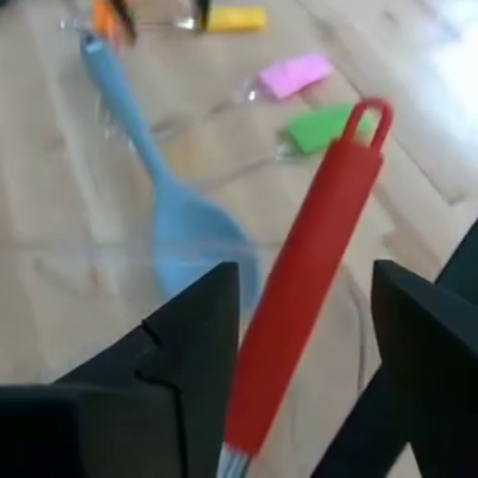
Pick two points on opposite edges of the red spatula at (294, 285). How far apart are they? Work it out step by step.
True size ~ 2.1 cm
Edges: (271, 275), (325, 298)
Apparent size = sqrt((325 - 271)**2 + (298 - 275)**2) = 59 px
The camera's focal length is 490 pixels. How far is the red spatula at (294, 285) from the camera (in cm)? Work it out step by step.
Depth = focal length * true size / apparent size = 490 * 2.1 / 59 = 17.4 cm
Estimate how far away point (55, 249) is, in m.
0.303
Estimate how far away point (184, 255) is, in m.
0.290
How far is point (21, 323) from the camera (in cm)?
27.5
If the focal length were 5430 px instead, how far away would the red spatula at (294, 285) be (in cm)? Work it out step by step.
Depth = focal length * true size / apparent size = 5430 * 2.1 / 59 = 193.3 cm
